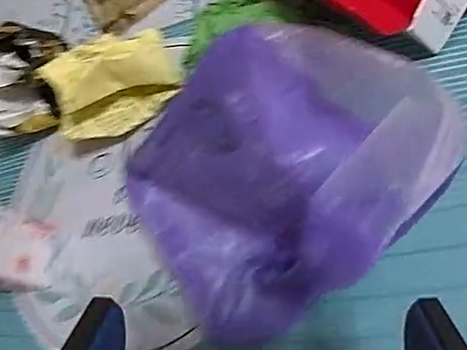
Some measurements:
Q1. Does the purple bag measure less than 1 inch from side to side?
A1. no

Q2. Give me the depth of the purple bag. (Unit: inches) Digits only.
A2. 6.0

